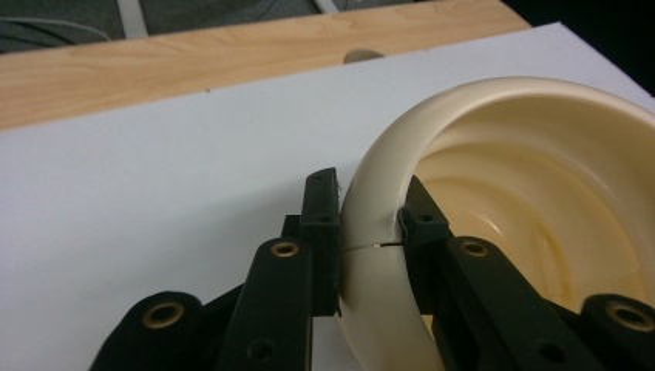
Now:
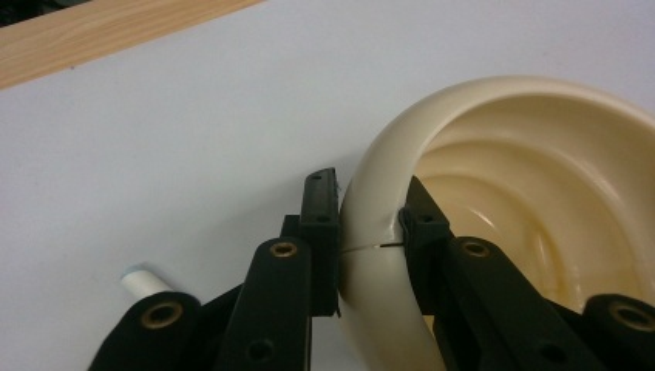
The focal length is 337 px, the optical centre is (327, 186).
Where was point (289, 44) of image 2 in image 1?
[137, 168]
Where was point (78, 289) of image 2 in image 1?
out of view
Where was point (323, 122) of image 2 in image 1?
[150, 287]
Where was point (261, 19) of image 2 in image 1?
[111, 131]
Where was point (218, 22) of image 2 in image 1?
[52, 129]
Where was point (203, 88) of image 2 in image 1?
out of view
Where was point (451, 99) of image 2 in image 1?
moved
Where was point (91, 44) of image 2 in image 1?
out of view
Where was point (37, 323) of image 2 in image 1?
out of view
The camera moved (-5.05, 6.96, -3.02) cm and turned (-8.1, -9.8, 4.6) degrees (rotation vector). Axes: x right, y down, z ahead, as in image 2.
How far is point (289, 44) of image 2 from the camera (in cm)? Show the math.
In image 1: (137, 168)
Lens distortion: small
With the camera's turn undone = (137, 168) rotated by (8.1, 9.8, -4.6) degrees = (202, 135)
Disparity in y = 135 - 44 = 91 px
Pixels from centre = 135 - 186 = -51 px
Depth = (focal length · move down - pixels from centre · move ahead) / disparity = (337 · 6.96 - (-51) · (-3.02)) / 91 = (2345.52 - 154.02) / 91 = 2191.5 / 91 = 24.1 cm
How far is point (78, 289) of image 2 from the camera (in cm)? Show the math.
In image 1: out of view, so can't triangulate
Depth by eye ≈ 16.9 cm
